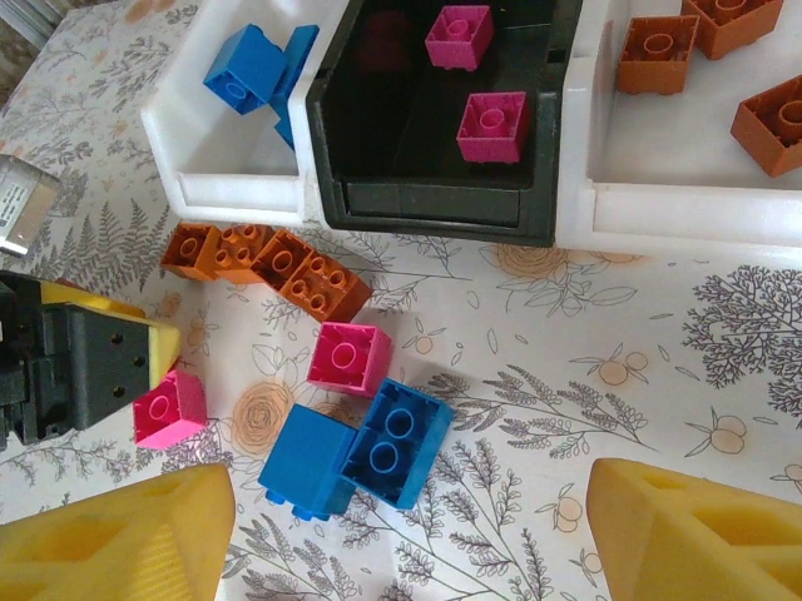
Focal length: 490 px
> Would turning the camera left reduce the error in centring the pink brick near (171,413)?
yes
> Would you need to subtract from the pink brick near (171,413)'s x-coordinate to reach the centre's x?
no
